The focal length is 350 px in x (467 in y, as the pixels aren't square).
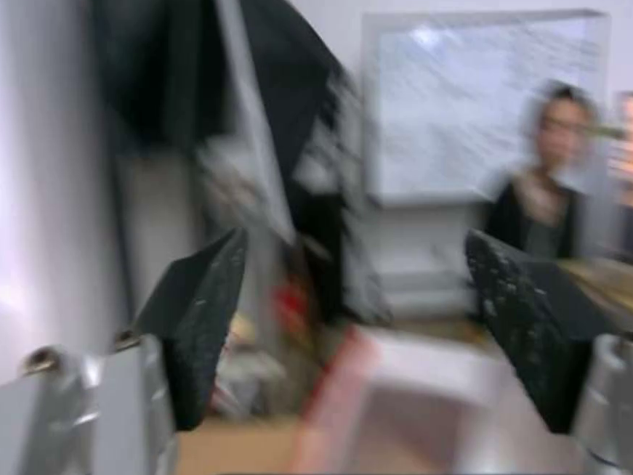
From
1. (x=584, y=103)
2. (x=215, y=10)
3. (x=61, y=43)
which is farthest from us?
(x=584, y=103)

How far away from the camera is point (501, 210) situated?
1.503 meters

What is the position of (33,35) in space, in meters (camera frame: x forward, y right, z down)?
(0.661, -0.525, -0.282)

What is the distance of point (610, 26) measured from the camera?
2156 millimetres

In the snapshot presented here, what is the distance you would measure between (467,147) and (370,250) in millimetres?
868

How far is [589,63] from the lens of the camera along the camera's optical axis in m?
2.160

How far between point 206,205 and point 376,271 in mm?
1640

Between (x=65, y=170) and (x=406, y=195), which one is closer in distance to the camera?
(x=65, y=170)

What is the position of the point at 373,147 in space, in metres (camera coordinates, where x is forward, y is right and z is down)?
(2.354, 0.387, -0.456)

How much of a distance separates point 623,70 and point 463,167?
113.0 centimetres

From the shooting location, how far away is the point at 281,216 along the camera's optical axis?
44.47 inches

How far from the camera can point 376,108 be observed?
2277mm

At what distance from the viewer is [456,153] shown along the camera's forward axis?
2.281 meters

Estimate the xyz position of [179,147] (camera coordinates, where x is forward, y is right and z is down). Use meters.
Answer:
(0.829, -0.321, -0.159)

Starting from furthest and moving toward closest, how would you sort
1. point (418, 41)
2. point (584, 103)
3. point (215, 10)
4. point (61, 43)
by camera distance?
point (418, 41)
point (584, 103)
point (215, 10)
point (61, 43)

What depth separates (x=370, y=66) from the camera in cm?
229.1

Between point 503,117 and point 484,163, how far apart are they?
0.243 meters

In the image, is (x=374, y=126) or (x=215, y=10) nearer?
(x=215, y=10)

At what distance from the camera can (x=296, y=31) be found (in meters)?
1.125

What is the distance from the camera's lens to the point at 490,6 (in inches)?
87.65

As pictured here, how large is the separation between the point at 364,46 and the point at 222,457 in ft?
6.958

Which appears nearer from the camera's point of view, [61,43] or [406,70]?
[61,43]

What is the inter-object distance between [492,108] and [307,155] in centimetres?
161.7
